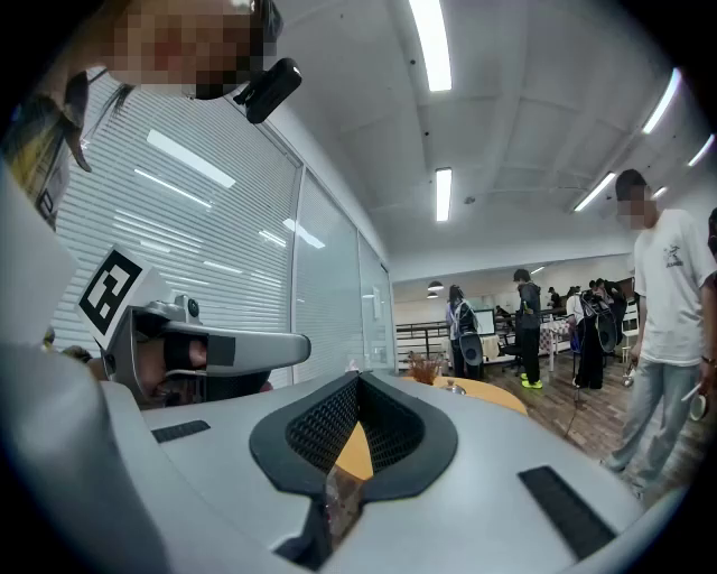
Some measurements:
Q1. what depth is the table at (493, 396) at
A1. 64cm

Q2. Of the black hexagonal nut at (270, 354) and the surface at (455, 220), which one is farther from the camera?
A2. I don't see the black hexagonal nut anywhere in the frame.

